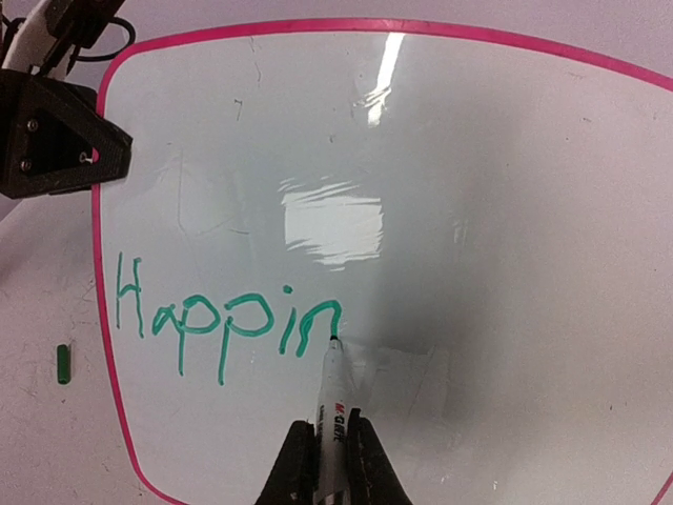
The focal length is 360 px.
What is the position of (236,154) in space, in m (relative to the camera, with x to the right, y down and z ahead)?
(-0.038, -0.041, 0.141)

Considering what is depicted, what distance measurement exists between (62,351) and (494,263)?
15.14 inches

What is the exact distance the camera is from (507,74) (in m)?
0.11

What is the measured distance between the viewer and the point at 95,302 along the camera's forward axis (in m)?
0.34

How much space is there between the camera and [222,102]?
13.7 cm

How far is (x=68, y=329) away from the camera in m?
0.32

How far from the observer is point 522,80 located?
0.369ft

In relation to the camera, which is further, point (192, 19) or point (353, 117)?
point (192, 19)

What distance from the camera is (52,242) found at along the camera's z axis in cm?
42.0

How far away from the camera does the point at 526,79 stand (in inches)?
4.42

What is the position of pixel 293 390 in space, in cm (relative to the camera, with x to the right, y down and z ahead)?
(-1.6, 6.2, 15.6)

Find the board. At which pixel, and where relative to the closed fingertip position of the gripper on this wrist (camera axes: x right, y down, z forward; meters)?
(473,210), offset (0.052, -0.067, 0.033)

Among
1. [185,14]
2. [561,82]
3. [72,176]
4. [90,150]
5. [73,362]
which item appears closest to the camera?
[561,82]

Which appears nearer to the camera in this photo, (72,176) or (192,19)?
(72,176)

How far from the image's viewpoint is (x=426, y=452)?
0.494 ft

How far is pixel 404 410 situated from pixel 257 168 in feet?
0.40

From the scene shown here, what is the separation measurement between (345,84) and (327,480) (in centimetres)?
12.7

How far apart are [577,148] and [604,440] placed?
143mm

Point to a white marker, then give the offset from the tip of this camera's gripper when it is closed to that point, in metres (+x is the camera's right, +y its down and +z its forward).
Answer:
(332, 395), offset (-0.001, -0.008, 0.012)
